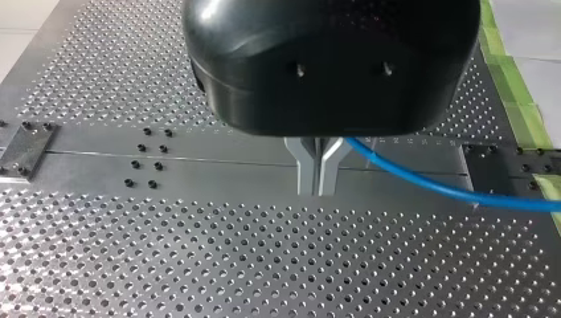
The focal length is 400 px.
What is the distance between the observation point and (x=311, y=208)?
0.506 metres

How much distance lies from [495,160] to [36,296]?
58.8cm

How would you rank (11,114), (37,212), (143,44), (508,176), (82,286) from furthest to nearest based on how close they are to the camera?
(143,44), (11,114), (508,176), (37,212), (82,286)

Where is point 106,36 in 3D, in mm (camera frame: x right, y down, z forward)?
(-315, -238, 712)

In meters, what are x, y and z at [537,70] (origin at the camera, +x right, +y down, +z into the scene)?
(0.425, -0.169, 0.678)

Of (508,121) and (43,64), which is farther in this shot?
(43,64)

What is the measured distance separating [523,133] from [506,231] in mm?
181

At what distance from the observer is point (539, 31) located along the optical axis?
2.485ft

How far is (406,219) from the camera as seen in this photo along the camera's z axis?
1.639 feet

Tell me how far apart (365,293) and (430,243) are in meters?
0.105

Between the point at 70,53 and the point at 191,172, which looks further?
the point at 70,53

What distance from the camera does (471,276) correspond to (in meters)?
0.457

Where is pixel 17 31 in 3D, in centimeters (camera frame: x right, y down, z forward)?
(-115.8, -60.8, 173.9)

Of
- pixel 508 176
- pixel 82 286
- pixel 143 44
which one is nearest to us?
pixel 82 286

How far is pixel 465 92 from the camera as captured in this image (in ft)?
2.106

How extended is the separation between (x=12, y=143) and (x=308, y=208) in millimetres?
416

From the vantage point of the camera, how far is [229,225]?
49.2 cm

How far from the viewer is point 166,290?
17.47 inches

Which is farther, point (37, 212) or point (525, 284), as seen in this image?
point (37, 212)

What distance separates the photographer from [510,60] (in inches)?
27.31

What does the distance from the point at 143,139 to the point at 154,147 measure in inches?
0.90

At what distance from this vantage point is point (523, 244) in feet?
1.582

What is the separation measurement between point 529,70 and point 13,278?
80.1 centimetres
